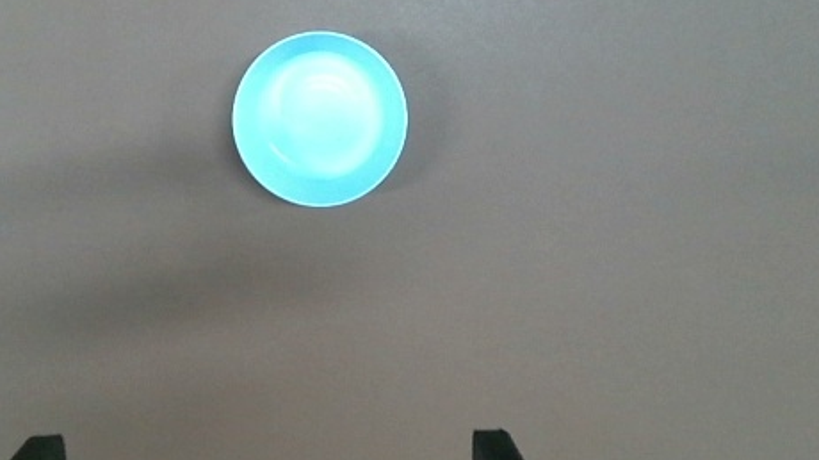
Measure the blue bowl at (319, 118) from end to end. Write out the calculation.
Physical span ~ 12.5 cm
Opposite edges: (232, 120), (408, 120)
Span in pixels = 408 - 232 = 176 px
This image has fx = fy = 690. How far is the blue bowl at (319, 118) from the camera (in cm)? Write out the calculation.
Depth = focal length * physical span / span in pixels = 690 * 12.5 / 176 = 49.0 cm
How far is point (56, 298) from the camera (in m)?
0.55
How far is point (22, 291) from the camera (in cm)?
54.5
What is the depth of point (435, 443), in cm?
56.2
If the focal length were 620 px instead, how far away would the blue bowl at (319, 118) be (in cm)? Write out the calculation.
Depth = focal length * physical span / span in pixels = 620 * 12.5 / 176 = 44.0 cm
